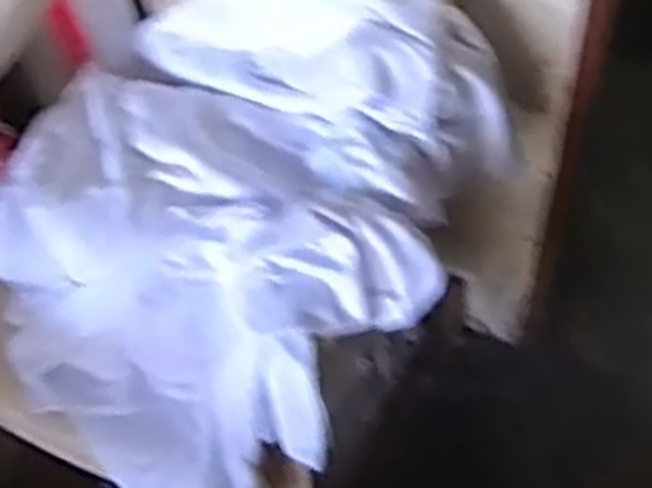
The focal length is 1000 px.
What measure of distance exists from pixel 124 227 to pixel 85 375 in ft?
0.597

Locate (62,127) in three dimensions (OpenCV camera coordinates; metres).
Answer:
(-0.296, -0.132, 1.135)

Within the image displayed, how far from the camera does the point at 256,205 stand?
3.224 ft

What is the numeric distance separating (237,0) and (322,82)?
0.463 feet

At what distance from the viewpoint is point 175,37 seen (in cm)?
116.3

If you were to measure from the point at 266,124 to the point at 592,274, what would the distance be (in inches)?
28.27

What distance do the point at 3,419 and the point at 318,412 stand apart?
16.73 inches

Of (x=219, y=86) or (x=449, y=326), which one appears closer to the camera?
(x=219, y=86)

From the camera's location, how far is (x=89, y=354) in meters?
1.101

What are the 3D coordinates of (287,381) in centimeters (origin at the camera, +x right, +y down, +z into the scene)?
(-3.5, 12.4, 92.4)

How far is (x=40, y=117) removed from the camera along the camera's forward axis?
1156 mm

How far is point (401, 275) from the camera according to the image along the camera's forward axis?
35.78 inches

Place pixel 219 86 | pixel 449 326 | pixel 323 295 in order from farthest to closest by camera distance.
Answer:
1. pixel 449 326
2. pixel 219 86
3. pixel 323 295

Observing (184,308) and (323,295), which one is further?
(184,308)

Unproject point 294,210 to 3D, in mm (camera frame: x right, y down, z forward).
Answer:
(-30, -32, 944)

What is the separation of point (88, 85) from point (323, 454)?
0.528 meters

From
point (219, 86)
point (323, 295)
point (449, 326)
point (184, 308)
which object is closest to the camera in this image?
point (323, 295)

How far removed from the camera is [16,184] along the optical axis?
3.492ft

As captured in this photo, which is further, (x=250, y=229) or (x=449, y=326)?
(x=449, y=326)

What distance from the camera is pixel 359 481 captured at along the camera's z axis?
1.369 m

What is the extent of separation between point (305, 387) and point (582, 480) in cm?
48.0

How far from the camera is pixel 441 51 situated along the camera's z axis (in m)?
0.941

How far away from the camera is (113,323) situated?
105.4cm
